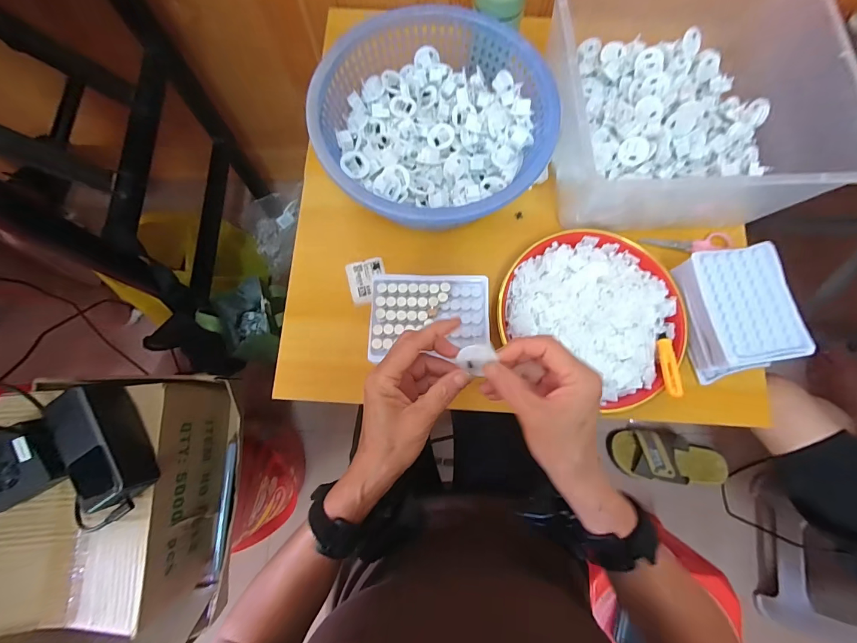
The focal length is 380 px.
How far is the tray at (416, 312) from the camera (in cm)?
40.8
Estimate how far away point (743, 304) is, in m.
0.414
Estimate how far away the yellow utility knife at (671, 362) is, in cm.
42.7
